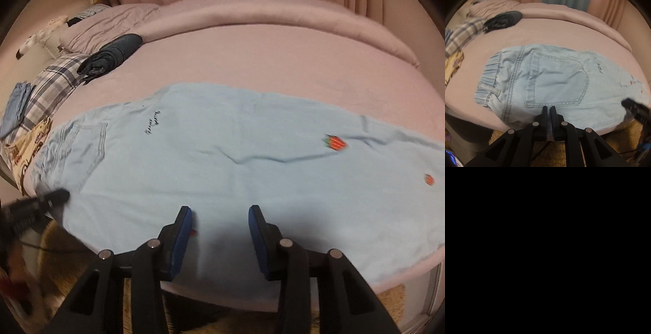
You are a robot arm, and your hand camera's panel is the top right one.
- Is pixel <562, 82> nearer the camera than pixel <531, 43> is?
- yep
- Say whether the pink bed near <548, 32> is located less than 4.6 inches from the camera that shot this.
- nope
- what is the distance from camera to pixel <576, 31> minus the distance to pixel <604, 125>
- 8.4 inches
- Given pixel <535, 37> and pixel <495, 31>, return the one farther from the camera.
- pixel <495, 31>
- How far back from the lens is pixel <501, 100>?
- 4.0 inches
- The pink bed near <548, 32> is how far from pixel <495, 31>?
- 11.8 inches
